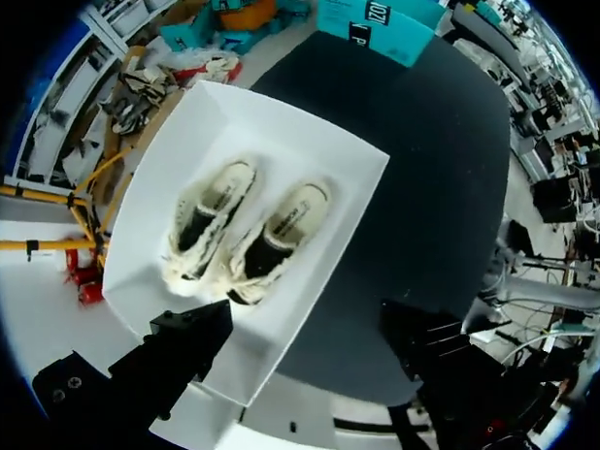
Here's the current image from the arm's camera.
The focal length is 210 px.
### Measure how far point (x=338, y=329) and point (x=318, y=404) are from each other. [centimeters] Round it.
About 23 centimetres.

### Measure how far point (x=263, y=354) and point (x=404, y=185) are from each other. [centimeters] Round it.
About 41 centimetres.

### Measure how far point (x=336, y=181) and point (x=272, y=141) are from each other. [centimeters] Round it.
About 14 centimetres.

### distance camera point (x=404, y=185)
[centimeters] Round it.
About 35 centimetres.

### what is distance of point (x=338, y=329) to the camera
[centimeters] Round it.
About 33 centimetres.

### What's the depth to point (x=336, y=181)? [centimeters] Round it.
About 35 centimetres.

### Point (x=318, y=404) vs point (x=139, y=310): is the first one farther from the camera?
Yep.

